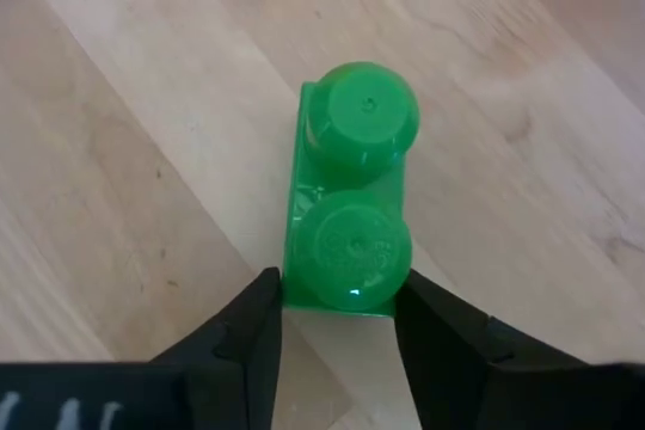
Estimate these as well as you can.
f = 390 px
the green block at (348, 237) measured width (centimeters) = 3.0
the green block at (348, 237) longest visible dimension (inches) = 2.4
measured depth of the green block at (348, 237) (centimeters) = 8.7
